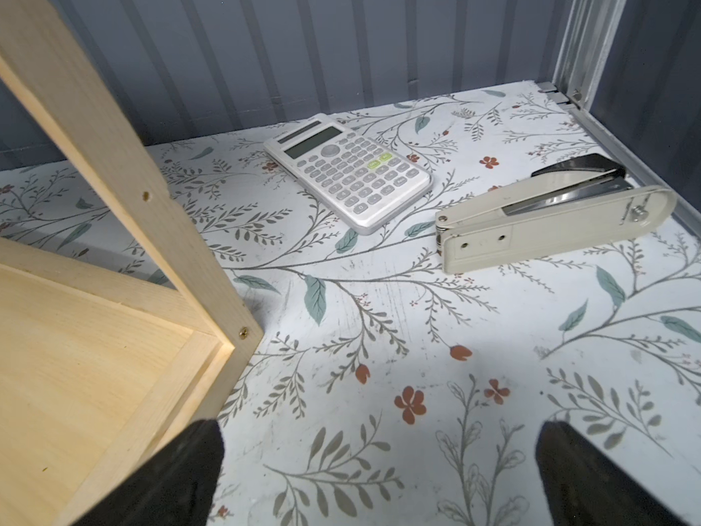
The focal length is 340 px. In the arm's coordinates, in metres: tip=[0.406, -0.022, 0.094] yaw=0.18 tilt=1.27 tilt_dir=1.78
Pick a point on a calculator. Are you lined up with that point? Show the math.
Calculator: pixel (358, 178)
Spot straight below the gripper: (401, 507)
Offset right in the image: about -0.031 m
Offset up in the image: about 0.220 m
Image right, in the arm's axes = (cos(yaw), sin(yaw)) = (cos(0.18), sin(0.18)) = (0.984, 0.179)
Image up, in the arm's axes = (-sin(yaw), cos(yaw)) = (-0.179, 0.984)
Move = offset right * image right + offset up * image up = -0.031 * (0.984, 0.179) + 0.220 * (-0.179, 0.984) = (-0.070, 0.211) m
Target = tip + move = (0.406, -0.022) + (-0.070, 0.211) = (0.336, 0.189) m
Length of the move = sqrt((-0.070)^2 + 0.211^2) = 0.222 m
Lined up (within 0.02 m)? 0.222 >= 0.02, so no
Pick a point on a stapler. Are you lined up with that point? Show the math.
Stapler: pixel (576, 206)
Spot straight below the gripper: (401, 507)
Offset right in the image: about 0.122 m
Offset up in the image: about 0.145 m
Image right, in the arm's axes = (cos(yaw), sin(yaw)) = (cos(0.18), sin(0.18)) = (0.984, 0.179)
Image up, in the arm's axes = (-sin(yaw), cos(yaw)) = (-0.179, 0.984)
Move = offset right * image right + offset up * image up = 0.122 * (0.984, 0.179) + 0.145 * (-0.179, 0.984) = (0.094, 0.165) m
Target = tip + move = (0.406, -0.022) + (0.094, 0.165) = (0.500, 0.143) m
Length of the move = sqrt(0.094^2 + 0.165^2) = 0.190 m
Lined up (within 0.02 m)? 0.190 >= 0.02, so no
